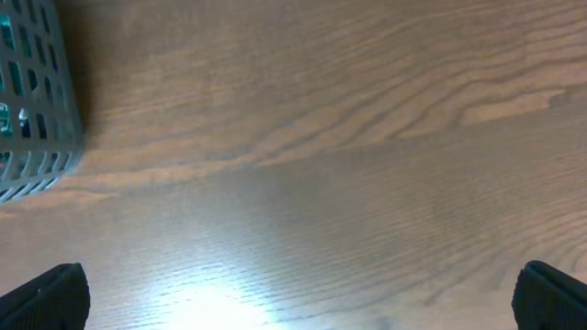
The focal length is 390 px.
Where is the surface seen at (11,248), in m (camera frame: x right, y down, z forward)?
(-0.289, 0.085, 0.402)

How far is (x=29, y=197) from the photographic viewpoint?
0.401 m

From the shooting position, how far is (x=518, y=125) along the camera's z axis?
0.408m

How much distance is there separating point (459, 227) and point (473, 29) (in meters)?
0.215

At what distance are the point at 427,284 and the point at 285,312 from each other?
0.154m

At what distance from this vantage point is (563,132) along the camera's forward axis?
40.9 centimetres

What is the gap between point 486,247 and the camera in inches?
16.08

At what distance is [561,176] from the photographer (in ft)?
1.342

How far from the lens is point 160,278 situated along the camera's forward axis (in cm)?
40.4

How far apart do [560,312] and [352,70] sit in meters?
0.355

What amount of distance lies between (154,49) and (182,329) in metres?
0.292

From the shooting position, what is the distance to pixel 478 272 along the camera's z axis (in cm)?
40.8

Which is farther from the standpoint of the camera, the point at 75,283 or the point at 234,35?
the point at 234,35

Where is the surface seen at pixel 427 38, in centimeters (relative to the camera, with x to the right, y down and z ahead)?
(14.5, -13.6, 40.6)

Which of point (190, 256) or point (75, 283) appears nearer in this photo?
point (75, 283)

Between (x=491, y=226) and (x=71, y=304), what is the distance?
1.361 feet

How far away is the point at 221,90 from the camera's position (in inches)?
15.89

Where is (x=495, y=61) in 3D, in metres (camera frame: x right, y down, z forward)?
(0.219, -0.113, 0.407)

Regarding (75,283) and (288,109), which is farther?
(288,109)

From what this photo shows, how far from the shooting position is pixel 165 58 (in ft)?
1.321

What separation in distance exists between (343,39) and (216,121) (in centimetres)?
16.0
